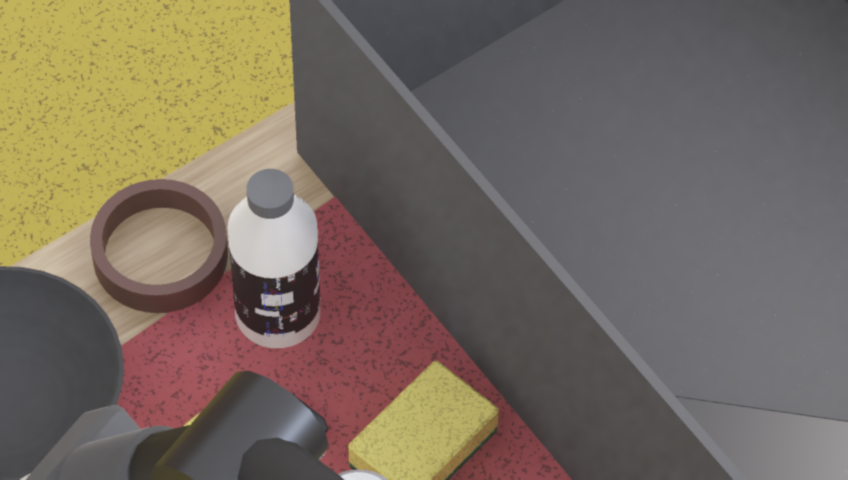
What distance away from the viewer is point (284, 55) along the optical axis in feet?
9.847

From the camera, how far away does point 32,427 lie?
208.1 centimetres

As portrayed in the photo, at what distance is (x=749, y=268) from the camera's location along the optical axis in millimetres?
2153

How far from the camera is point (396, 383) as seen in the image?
2.105 meters

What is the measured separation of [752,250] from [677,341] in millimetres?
90

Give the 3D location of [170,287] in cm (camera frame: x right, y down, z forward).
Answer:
(-17.0, 3.2, 211.5)

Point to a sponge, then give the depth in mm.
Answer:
[426,429], 2053 mm

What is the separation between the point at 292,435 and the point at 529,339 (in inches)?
13.13

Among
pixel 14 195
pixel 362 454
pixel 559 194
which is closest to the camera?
pixel 362 454

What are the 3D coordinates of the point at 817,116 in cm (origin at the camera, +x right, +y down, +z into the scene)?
(27.7, -8.7, 221.8)

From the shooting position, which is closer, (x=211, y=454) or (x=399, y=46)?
(x=211, y=454)

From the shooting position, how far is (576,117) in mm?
2216

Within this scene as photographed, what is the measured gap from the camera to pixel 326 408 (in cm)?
209.5

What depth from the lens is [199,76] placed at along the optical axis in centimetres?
298.8

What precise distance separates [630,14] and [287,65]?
783 mm

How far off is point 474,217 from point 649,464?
18.8 cm

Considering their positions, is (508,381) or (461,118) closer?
(508,381)

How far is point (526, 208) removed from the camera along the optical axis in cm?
217.7
